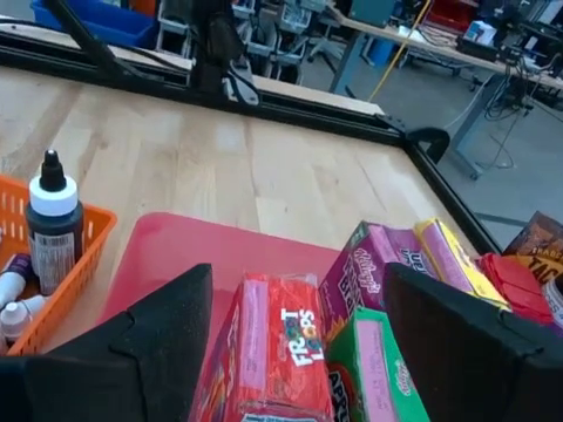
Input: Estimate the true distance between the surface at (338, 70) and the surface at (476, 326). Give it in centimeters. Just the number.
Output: 281.5
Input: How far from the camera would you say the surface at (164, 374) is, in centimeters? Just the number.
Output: 6.8
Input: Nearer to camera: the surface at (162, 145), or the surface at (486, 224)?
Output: surface at (162, 145)
